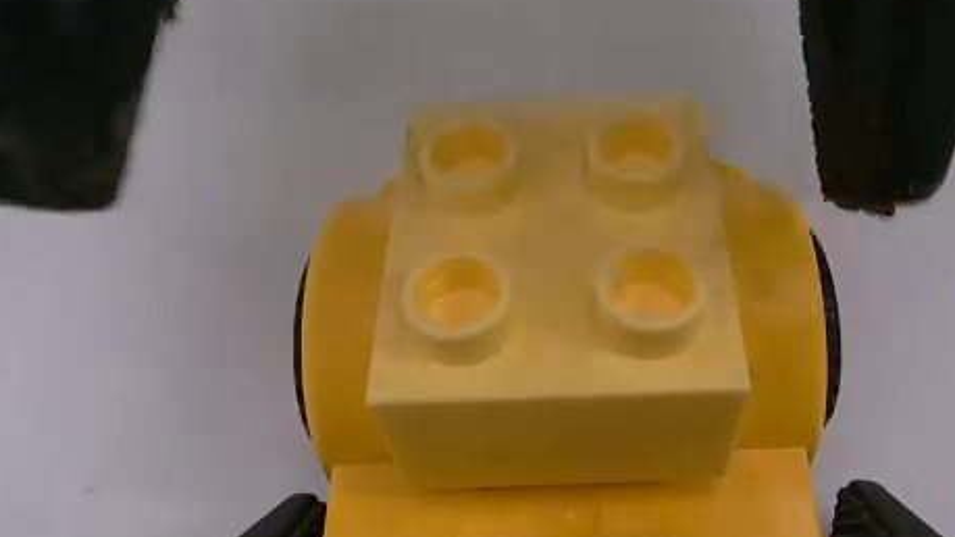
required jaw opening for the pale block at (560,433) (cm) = 3.2
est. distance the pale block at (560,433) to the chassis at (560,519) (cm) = 1.1
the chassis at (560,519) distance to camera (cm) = 7.7
